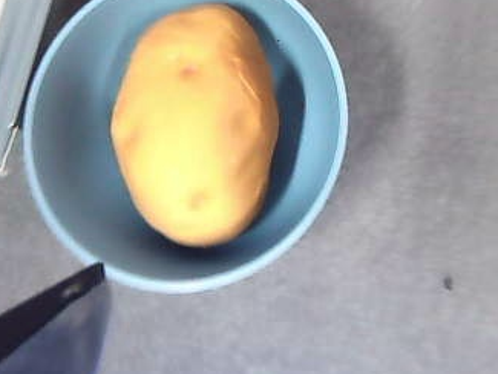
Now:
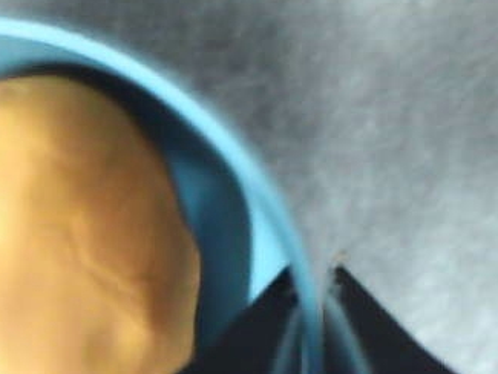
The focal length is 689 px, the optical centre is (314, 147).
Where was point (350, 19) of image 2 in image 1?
[374, 11]
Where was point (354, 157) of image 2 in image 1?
[374, 82]
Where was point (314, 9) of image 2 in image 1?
[355, 6]
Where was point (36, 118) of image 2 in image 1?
[228, 20]
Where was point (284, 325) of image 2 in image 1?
on the gripper
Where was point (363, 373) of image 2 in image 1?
on the gripper
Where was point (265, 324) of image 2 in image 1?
on the gripper
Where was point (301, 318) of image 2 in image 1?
on the gripper
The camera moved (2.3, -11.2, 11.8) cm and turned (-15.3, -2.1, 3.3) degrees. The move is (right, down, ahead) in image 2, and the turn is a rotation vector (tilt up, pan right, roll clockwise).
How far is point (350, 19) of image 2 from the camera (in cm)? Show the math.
Match in image 1: (374, 11)
Lens distortion: small
Without the rotation = (374, 11) rotated by (15.3, 2.1, -3.3) degrees = (392, -201)
Disparity in y = -201 - 19 = -220 px
Pixels from centre = -201 - 147 = -348 px
Depth = (focal length * move down - pixels from centre * move ahead) / disparity = (689 * (-11.2) - (-348) * 11.8) / (-220) = (-7716.8 - (-4106.4)) / (-220) = -3610.4 / (-220) = 16.4 cm
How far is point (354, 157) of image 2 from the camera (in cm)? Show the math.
Match in image 1: (374, 82)
Lens distortion: small
Without the rotation = (374, 82) rotated by (15.3, 2.1, -3.3) degrees = (395, -118)
Disparity in y = -118 - 157 = -275 px
Pixels from centre = -118 - 147 = -265 px
Depth = (focal length * move down - pixels from centre * move ahead) / disparity = (689 * (-11.2) - (-265) * 11.8) / (-275) = (-7716.8 - (-3127)) / (-275) = -4589.8 / (-275) = 16.7 cm
